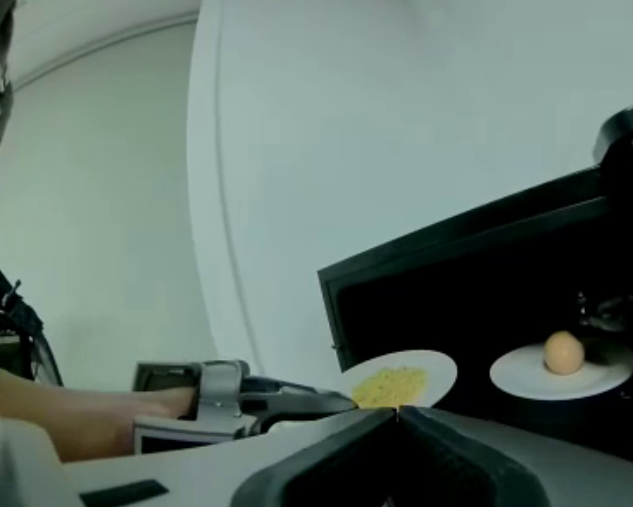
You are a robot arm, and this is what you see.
**Question:** What depth does the camera see pixel (252, 128) at in mm? A rough figure will do.
**Answer:** 814mm

**Question:** Say the depth of pixel (354, 218). Answer in mm. A rough figure will do.
**Answer:** 768mm

**Question:** In this picture, how far from the camera is pixel (216, 119) in mm? A rough figure will do.
**Answer:** 814mm

**Question:** Is pixel (282, 318) nearer to the point the photo was taken from than pixel (207, 71)? Reply YES or NO.
**Answer:** YES

**Question:** I'd like the distance from the camera to pixel (268, 145). Answer in mm. A rough figure will do.
**Answer:** 804mm

**Question:** How much distance lies between pixel (268, 145) and pixel (359, 249), point to point in mm? A rough figure will do.
**Answer:** 420mm

**Question:** What depth does the camera see pixel (359, 249) at in mm? A rough figure will do.
**Answer:** 747mm

**Question:** distance pixel (207, 71) and pixel (354, 218)
Answer in mm. A rough figure will do.
**Answer:** 741mm

